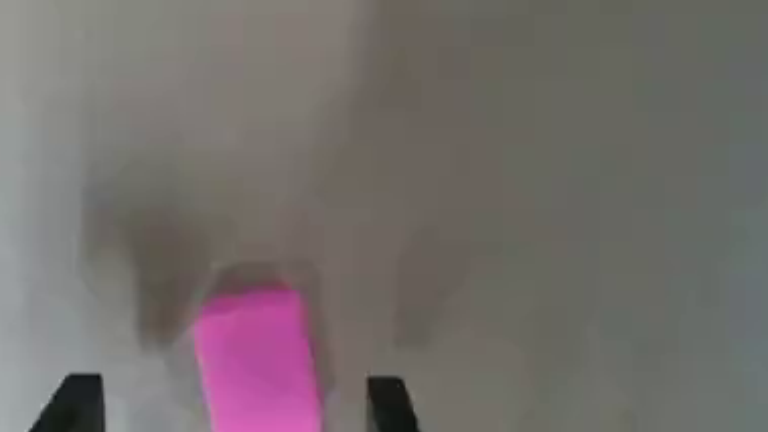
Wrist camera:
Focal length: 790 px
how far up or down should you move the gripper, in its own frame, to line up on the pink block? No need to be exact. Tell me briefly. 1 cm up relative to the gripper axis.
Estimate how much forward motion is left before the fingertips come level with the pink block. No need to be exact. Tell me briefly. 1 cm along the approach axis.
